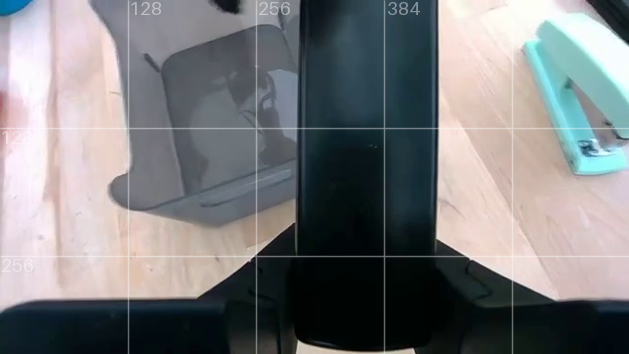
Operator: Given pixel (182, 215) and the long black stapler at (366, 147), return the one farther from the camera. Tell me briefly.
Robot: It's pixel (182, 215).
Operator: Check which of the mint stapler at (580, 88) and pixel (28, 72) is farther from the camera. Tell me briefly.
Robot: I'd go with pixel (28, 72).
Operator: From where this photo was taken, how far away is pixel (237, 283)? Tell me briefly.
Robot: 0.06 m from the camera.
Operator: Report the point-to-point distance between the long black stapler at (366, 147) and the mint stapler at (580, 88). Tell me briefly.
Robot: Straight line: 0.24 m.
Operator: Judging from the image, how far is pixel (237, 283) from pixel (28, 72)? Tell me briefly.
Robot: My estimate is 0.39 m.
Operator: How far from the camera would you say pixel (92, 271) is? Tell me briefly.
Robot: That's 0.23 m.
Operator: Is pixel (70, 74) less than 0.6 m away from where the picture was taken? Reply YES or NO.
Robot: YES
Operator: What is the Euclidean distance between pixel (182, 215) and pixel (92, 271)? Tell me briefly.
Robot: About 0.11 m apart.
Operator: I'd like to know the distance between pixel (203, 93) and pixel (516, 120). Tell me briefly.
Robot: About 0.26 m apart.
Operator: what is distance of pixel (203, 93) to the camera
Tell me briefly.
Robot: That's 0.28 m.
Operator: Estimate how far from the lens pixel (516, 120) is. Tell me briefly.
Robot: It's roughly 0.25 m from the lens.
